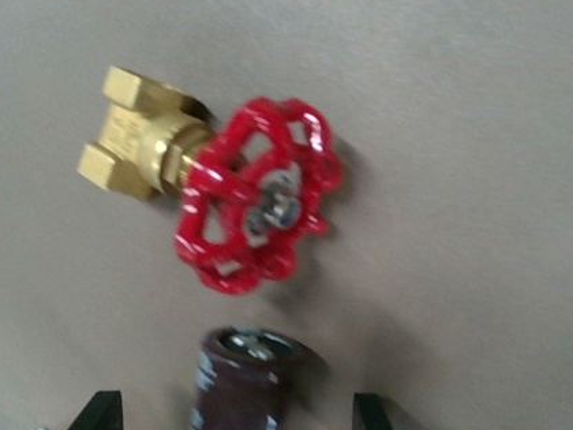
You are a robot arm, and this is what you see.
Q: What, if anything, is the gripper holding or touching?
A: The gripper doesn't appear to be holding or touching anything, as there are gaps between its open fingers and the nearest object.
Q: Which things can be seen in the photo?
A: A brass valve with a red handwheel, a dark brown cylindrical object with pale markings, and the black tips of a gripper are seen over a plain grey surface.
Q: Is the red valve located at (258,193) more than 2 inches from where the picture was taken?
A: yes
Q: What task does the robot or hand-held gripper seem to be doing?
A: It seems to be approaching objects on a grey surface, perhaps to pick up the dark cylinder between its fingers.
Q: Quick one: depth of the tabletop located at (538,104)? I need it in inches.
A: 5.4 inches
